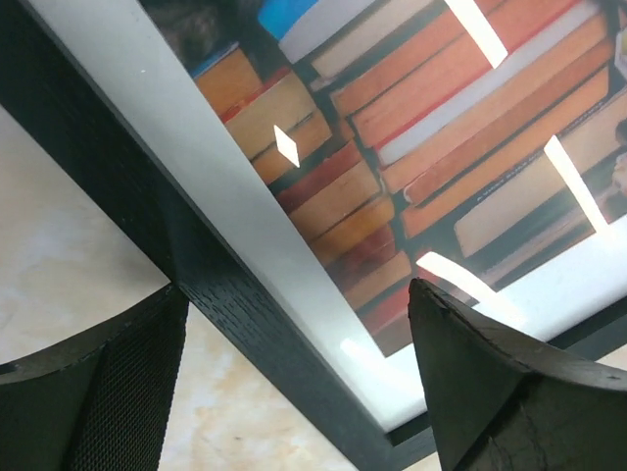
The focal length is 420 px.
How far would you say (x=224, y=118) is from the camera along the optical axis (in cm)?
12.6

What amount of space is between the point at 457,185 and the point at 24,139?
5.51 inches

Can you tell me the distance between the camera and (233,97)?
0.123 meters

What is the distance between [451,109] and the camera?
0.141 meters

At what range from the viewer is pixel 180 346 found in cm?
13.7

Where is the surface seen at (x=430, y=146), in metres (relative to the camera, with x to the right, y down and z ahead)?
(0.040, -0.030, 0.145)

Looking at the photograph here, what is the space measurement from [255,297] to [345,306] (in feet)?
0.121

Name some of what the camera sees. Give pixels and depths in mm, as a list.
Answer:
- black bar [250, 294]: 155 mm

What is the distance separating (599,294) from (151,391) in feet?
0.647

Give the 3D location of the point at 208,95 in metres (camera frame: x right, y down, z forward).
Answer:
(-0.031, -0.041, 0.122)

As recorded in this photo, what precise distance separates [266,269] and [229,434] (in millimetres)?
91

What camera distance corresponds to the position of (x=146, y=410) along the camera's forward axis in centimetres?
10.7

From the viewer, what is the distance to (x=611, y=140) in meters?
0.161

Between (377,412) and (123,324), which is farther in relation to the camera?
(377,412)

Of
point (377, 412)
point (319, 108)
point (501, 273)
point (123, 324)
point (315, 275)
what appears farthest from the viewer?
point (377, 412)

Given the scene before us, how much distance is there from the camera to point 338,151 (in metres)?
0.139

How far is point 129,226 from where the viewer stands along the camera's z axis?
133mm
